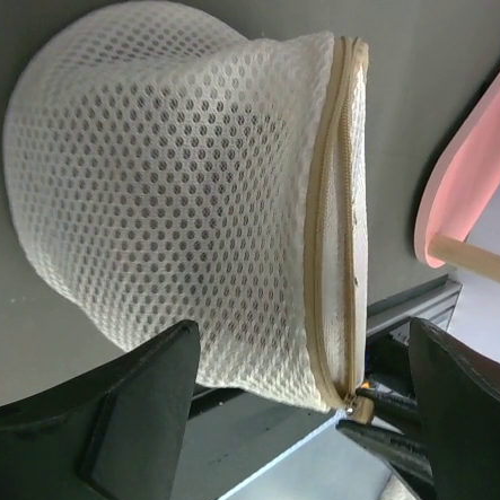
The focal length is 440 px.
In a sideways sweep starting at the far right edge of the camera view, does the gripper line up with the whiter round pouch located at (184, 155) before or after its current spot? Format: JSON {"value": "after"}
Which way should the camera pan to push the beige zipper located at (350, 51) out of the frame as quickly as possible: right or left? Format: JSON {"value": "left"}
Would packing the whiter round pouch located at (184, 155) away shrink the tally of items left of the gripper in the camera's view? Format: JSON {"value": "yes"}
